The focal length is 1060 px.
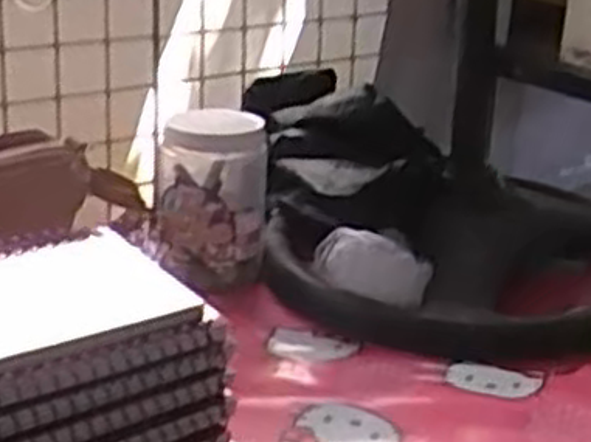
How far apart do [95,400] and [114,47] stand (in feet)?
2.534

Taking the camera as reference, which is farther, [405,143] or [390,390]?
[405,143]

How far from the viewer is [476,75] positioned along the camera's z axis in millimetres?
1281

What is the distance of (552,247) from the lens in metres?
1.083

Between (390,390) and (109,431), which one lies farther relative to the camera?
(390,390)

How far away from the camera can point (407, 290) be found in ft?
3.080

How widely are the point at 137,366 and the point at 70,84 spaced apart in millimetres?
744

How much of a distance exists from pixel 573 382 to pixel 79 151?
18.73 inches

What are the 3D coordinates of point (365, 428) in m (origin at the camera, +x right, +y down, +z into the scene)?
(0.052, 0.152, 0.796)

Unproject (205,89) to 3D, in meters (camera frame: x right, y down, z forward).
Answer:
(-0.101, -0.149, 1.201)

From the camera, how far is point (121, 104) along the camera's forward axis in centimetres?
113.0

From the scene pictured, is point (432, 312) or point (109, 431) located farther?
point (432, 312)

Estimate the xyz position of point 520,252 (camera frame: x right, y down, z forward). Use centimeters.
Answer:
(22.3, 3.1, 104.5)

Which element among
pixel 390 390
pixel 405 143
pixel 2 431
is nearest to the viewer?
pixel 2 431

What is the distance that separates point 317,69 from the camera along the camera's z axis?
1.208 meters

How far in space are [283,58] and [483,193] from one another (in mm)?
340

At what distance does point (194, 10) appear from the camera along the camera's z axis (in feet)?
3.848

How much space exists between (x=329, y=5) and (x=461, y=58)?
7.16 inches

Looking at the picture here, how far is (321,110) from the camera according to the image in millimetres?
1096

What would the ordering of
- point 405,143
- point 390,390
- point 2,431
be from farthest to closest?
point 405,143 > point 390,390 > point 2,431

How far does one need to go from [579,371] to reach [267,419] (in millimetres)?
260

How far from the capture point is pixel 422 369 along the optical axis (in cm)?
87.5

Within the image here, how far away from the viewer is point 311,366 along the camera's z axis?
34.50 inches
